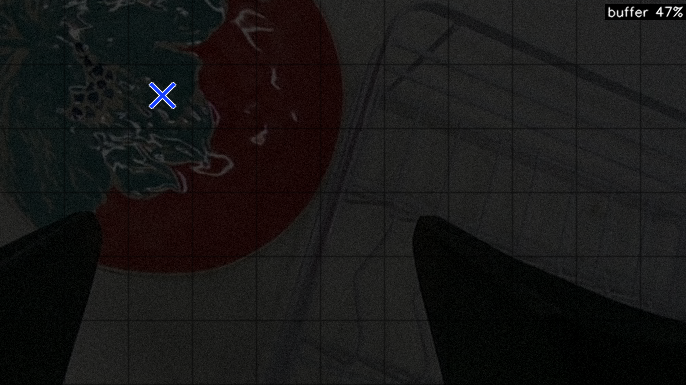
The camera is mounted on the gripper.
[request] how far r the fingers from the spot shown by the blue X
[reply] 8 inches
